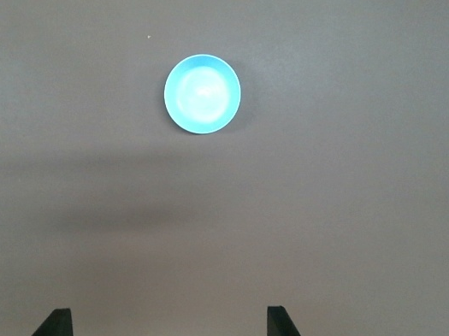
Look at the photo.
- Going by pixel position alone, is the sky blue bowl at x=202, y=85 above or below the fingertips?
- Above
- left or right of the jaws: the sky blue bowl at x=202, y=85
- Right
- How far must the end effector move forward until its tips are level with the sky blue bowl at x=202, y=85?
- 40.6 cm
